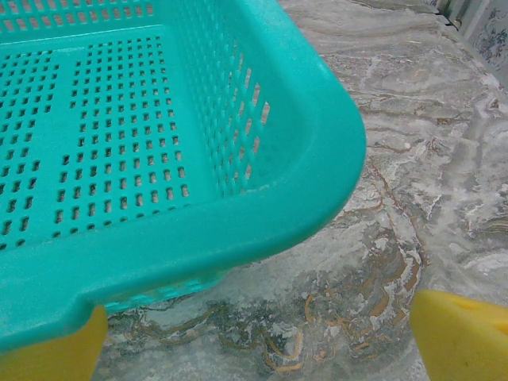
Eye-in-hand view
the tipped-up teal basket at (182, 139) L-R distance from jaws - Left: 0.050m.
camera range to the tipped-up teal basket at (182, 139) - 0.214m.
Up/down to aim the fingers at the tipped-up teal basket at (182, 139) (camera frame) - Up.
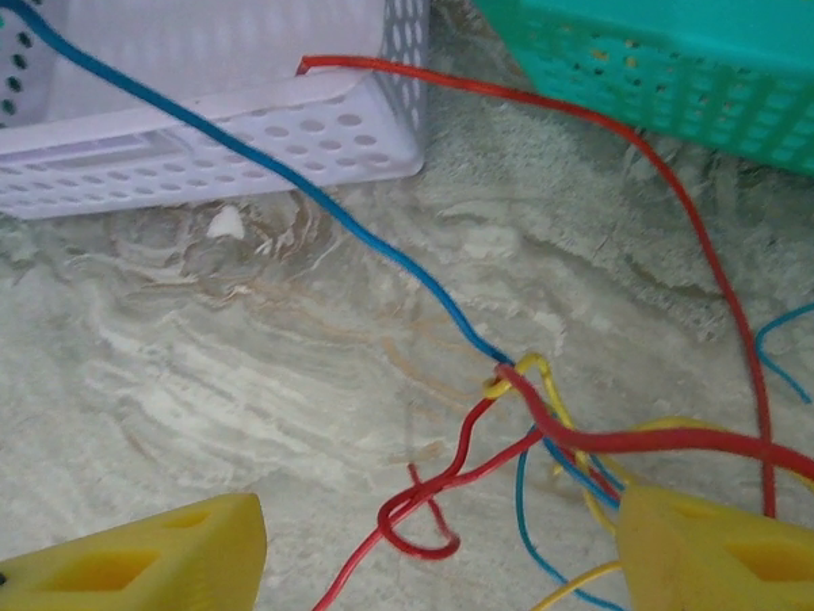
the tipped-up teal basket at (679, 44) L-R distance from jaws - Right: 0.052m.
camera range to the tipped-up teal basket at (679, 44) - 0.113m.
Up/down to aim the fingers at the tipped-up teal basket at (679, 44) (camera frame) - Up.
